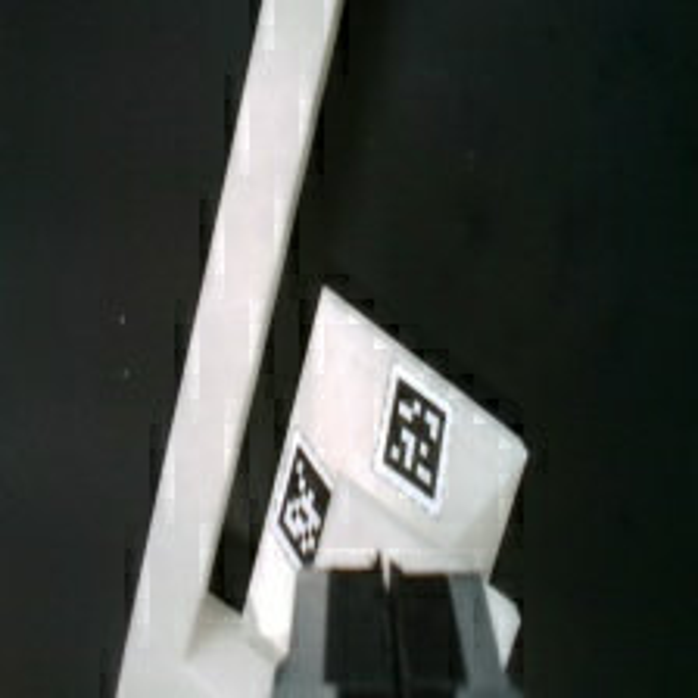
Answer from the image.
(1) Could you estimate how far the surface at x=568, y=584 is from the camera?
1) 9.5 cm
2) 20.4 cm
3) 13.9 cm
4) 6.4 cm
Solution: 2
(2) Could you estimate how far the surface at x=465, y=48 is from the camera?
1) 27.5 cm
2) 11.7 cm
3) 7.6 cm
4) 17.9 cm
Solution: 4
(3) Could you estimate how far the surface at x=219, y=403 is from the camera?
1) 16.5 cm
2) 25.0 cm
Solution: 1
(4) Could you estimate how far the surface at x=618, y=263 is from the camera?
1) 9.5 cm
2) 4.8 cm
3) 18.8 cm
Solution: 3
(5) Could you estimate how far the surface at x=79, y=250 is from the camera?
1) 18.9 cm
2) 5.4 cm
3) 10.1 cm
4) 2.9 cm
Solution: 1
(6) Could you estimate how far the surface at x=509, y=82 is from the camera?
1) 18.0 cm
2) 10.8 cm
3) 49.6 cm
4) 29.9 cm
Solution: 1
